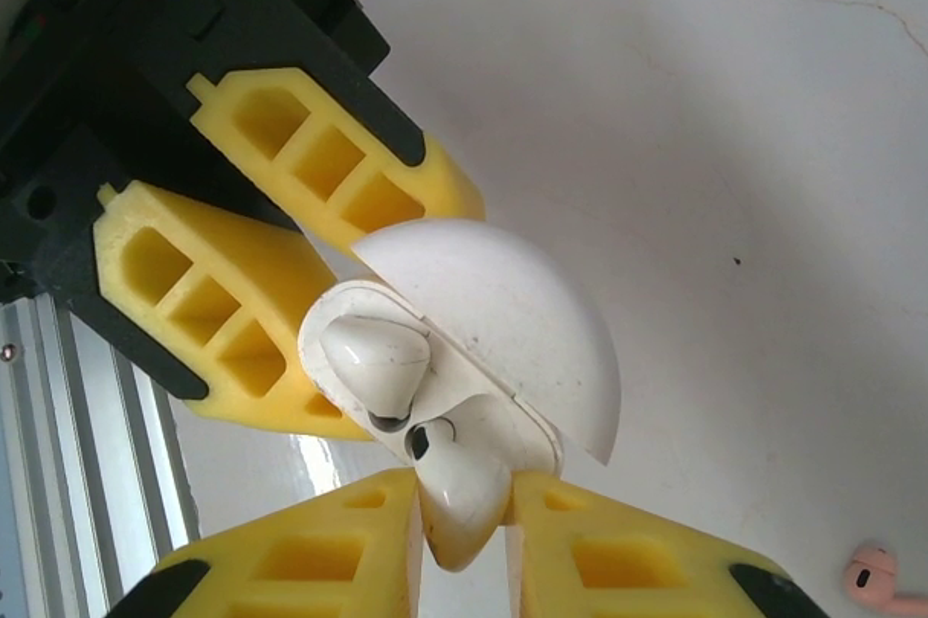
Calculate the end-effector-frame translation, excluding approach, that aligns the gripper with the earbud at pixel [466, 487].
left 0 mm / up 12 mm
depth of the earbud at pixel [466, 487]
80 mm
